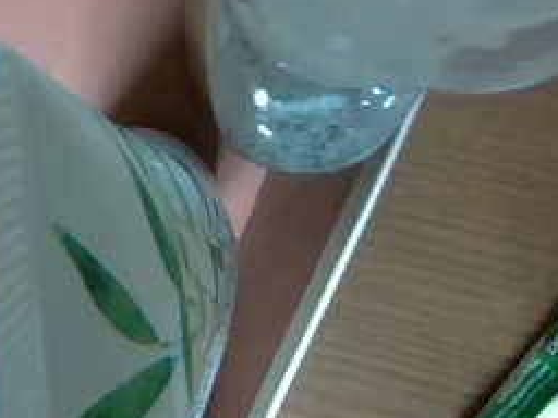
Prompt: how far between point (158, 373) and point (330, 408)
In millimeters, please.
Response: Around 209 mm

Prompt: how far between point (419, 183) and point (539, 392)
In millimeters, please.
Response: Around 82 mm

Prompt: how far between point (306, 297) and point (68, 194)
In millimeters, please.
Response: Around 106 mm

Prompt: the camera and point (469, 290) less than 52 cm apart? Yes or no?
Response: Yes

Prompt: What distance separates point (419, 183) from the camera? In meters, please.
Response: Around 0.259 m

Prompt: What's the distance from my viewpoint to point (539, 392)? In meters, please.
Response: Around 0.264 m

